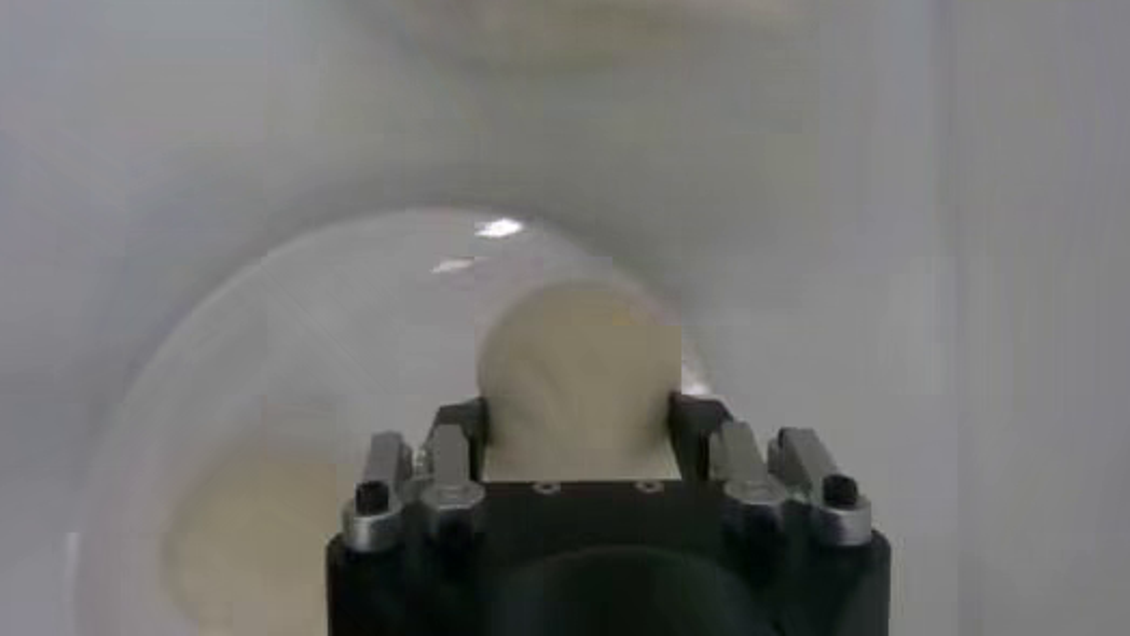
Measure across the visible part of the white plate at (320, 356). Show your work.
True size ≈ 24.5 cm
Edge pixels: (78, 549), (543, 228)
Apparent size = √((543 - 78)² + (549 - 228)²) = 565 px
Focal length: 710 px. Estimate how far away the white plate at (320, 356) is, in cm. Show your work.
Depth = focal length × true size / apparent size = 710 × 24.5 / 565 = 30.8 cm
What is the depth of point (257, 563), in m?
0.324
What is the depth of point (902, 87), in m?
0.471
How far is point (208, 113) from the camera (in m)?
0.338
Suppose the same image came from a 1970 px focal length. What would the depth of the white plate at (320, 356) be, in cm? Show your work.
Depth = focal length × true size / apparent size = 1970 × 24.5 / 565 = 85.4 cm
